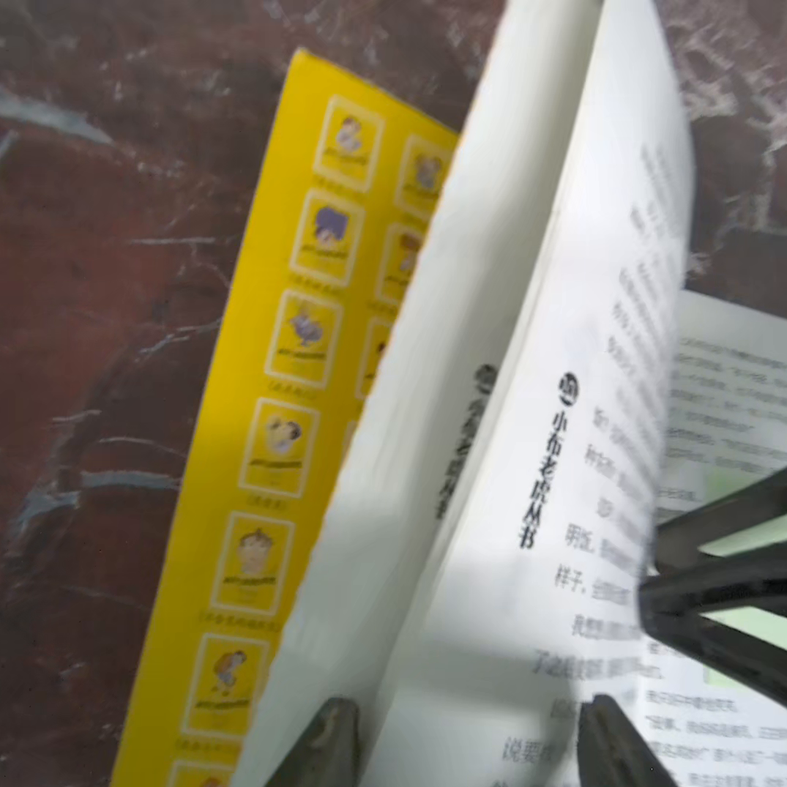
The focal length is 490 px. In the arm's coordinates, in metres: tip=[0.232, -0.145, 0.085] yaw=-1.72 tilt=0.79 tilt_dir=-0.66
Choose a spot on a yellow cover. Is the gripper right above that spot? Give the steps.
Yellow cover: pixel (359, 154)
Spot straight below the gripper: (466, 715)
Error right in the picture ≈ -0.014 m
Error up in the picture ≈ 0.149 m
Picture right, in the arm's axes = (cos(yaw), sin(yaw)) = (cos(-1.72), sin(-1.72)) = (-0.149, -0.989)
Picture up, in the arm's axes = (-sin(yaw), cos(yaw)) = (0.989, -0.149)
Move = error right × picture right + error up × picture up = -0.014 × (-0.149, -0.989) + 0.149 × (0.989, -0.149) = (0.149, -0.008) m
Target = tip + move = (0.232, -0.145) + (0.149, -0.008) = (0.381, -0.153) m
Distance to move = √(0.149² + (-0.008)²) = 0.149 m
Lined up (within 0.02 m)? 0.149 ≥ 0.02, so no
